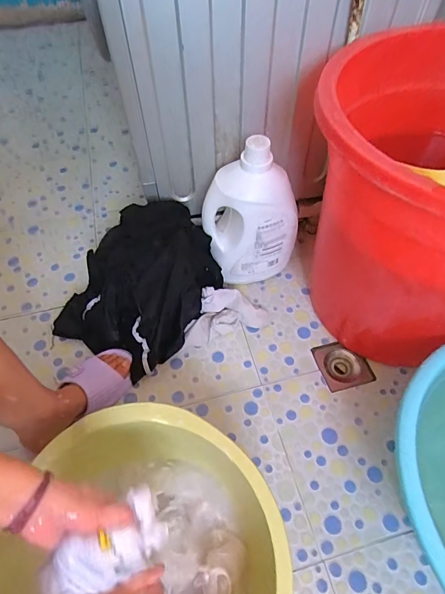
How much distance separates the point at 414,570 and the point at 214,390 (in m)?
0.427

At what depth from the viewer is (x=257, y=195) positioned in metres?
0.671

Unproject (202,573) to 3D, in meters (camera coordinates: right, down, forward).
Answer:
(-0.027, 0.377, 0.496)

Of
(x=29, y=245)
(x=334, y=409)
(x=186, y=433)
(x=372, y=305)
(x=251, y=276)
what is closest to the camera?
(x=186, y=433)

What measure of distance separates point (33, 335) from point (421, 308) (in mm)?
769

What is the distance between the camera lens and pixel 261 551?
0.545m

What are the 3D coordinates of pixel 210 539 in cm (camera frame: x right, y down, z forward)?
(-1.9, 36.3, 54.5)

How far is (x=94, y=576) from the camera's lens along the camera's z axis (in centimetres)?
37.5

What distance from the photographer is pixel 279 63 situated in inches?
25.86

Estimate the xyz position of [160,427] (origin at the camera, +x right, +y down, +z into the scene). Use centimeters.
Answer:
(-9.1, 19.2, 53.5)

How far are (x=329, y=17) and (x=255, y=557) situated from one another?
34.05 inches

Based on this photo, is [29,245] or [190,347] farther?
[29,245]

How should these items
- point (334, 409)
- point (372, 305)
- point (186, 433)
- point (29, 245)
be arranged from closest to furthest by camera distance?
point (186, 433), point (372, 305), point (334, 409), point (29, 245)

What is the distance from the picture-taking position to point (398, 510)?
0.607m

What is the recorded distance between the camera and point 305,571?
561mm

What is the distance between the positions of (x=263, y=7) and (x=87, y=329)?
673 millimetres

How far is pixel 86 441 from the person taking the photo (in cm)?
53.0

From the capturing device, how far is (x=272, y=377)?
751 millimetres

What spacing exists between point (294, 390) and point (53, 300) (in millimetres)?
593

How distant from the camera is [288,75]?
2.203 ft

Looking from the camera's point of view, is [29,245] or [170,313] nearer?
[170,313]

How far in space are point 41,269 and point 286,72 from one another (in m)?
0.711

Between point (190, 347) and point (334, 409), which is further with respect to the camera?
point (190, 347)
